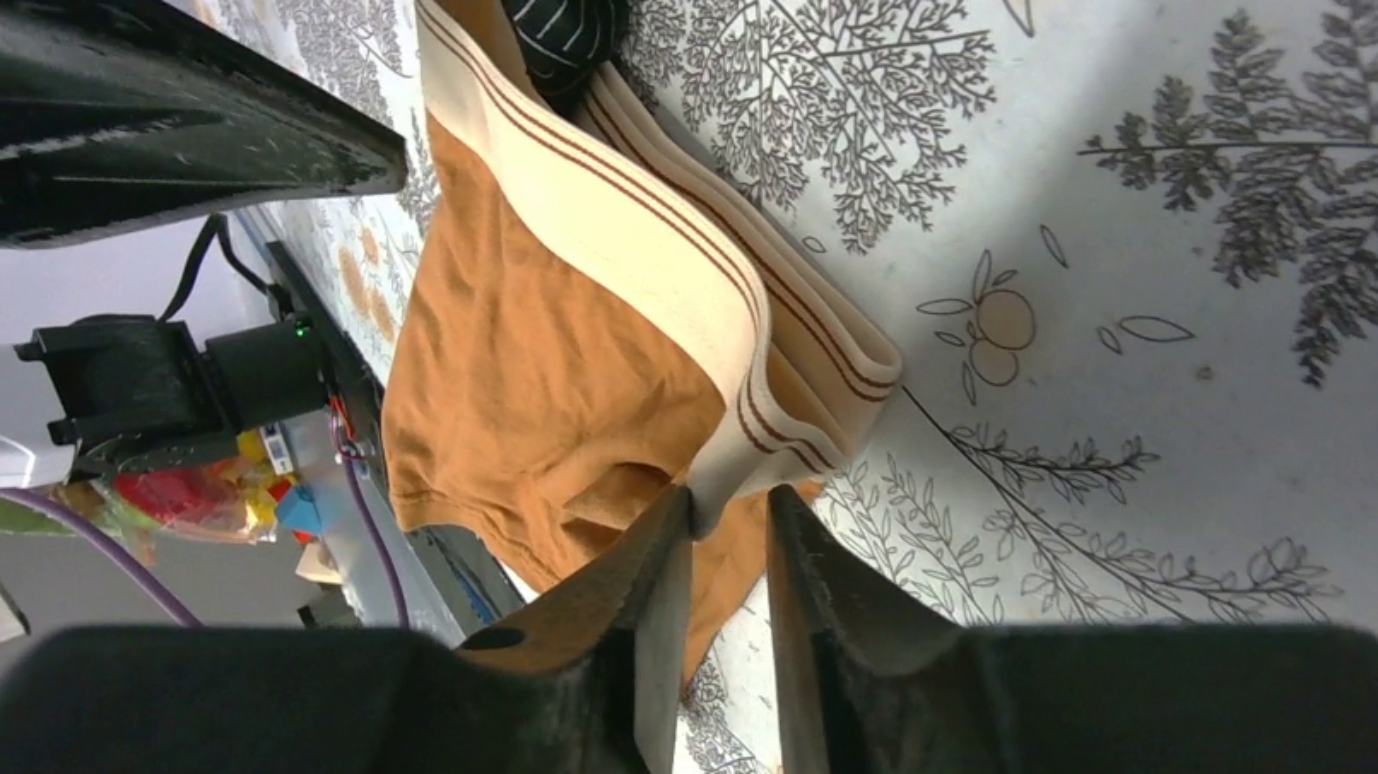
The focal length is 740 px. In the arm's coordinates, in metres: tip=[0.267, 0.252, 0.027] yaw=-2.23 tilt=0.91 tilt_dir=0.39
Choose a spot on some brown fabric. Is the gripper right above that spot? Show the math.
Brown fabric: at (551, 409)
Where the gripper would land: (728, 499)
Offset right in the image ≈ -0.092 m
Offset up in the image ≈ -0.017 m (measured in the arm's xy plane; from this camera angle, the point appears above the landing spot)
Image right, in the arm's axes = (cos(yaw), sin(yaw)) = (cos(-2.23), sin(-2.23)) = (-0.612, -0.790)
Image up, in the arm's axes = (-sin(yaw), cos(yaw)) = (0.790, -0.612)
Move = offset right * image right + offset up * image up = -0.092 * (-0.612, -0.790) + (-0.017) * (0.790, -0.612) = (0.043, 0.083) m
New position = tip + move = (0.267, 0.252) + (0.043, 0.083) = (0.310, 0.335) m
Distance to move = sqrt(0.043^2 + 0.083^2) = 0.093 m
Lined up (within 0.02 m)? 0.093 >= 0.02, so no
